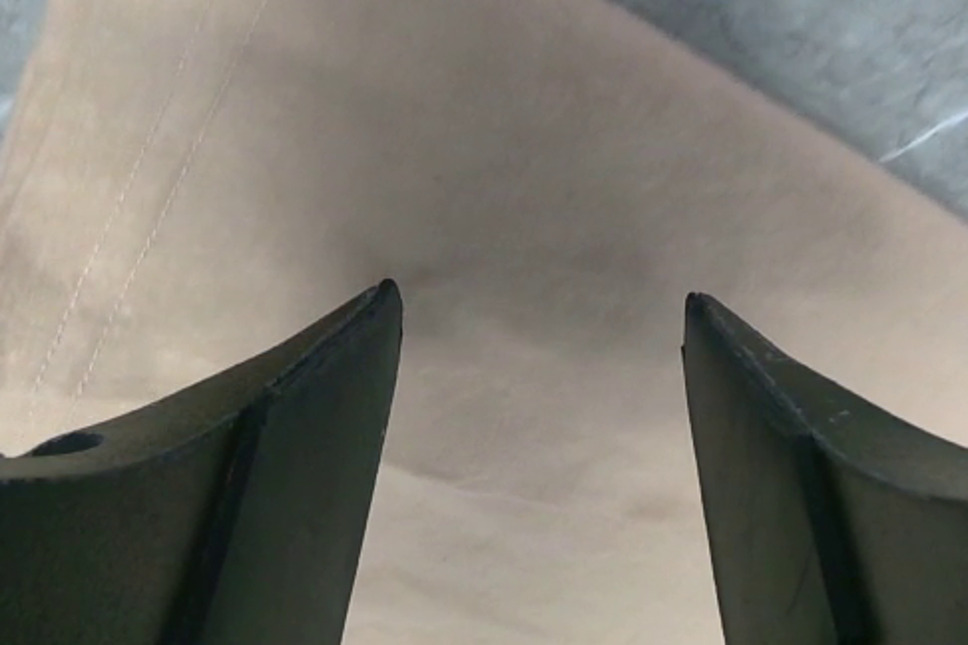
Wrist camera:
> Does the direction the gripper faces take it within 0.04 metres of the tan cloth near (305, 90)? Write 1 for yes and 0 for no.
0
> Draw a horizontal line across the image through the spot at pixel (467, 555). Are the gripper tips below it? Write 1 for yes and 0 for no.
0
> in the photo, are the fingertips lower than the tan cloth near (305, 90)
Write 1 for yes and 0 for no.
1
